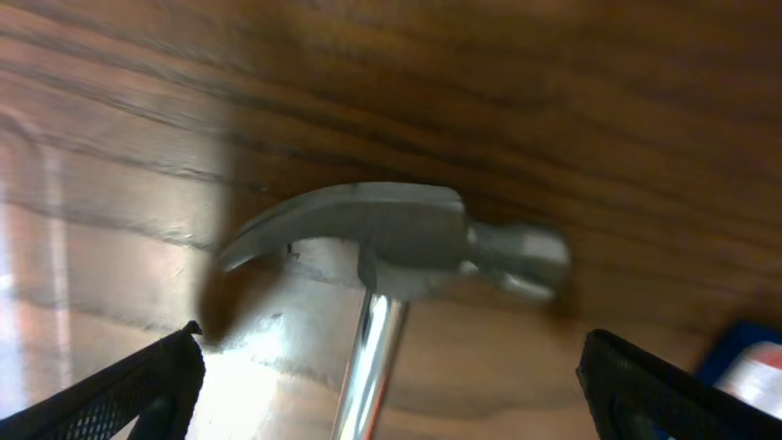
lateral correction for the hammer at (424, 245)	7 millimeters right.
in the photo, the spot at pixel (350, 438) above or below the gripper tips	Below.
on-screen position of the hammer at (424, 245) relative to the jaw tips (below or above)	Above.
